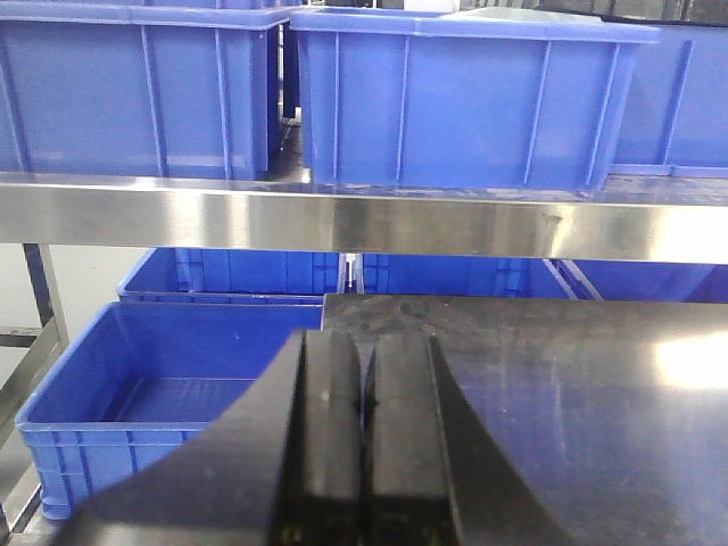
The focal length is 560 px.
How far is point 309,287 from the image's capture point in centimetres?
138.7

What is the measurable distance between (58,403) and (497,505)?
886mm

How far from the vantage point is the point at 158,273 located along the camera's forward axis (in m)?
1.231

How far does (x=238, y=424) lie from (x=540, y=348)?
17.69 inches

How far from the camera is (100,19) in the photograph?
489 mm

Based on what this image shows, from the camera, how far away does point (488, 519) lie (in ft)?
0.216

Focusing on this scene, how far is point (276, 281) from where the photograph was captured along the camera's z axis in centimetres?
137.9

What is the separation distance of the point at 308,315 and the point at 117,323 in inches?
13.46

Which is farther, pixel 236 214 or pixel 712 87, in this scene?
pixel 712 87

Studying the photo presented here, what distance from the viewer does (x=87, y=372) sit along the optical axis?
35.36 inches

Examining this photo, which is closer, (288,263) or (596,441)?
(596,441)

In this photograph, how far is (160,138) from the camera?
0.550m

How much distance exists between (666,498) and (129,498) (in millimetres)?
372

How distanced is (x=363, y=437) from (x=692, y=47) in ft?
2.311

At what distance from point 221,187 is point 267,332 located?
535mm

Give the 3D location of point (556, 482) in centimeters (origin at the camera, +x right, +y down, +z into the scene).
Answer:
(12.9, 14.5, 35.0)

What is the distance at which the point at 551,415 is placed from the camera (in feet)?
1.337

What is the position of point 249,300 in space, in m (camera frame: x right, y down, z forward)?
(-0.180, 0.095, 1.016)

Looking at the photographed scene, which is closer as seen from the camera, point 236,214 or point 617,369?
point 617,369

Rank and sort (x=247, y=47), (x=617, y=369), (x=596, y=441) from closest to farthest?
(x=596, y=441) → (x=617, y=369) → (x=247, y=47)

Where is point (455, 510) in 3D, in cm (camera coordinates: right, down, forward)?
(1.3, 3.2, 6.8)

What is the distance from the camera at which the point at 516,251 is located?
0.545 meters

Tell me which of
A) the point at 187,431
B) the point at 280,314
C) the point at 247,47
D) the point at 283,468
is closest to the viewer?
the point at 283,468
